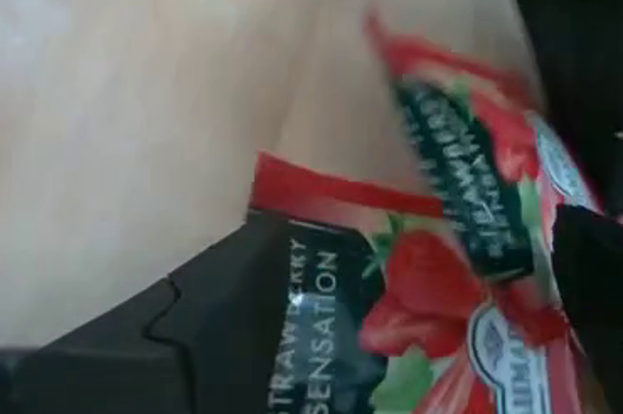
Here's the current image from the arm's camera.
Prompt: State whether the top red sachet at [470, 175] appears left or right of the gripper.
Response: right

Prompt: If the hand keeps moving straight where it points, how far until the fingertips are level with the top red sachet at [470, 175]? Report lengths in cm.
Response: 1 cm

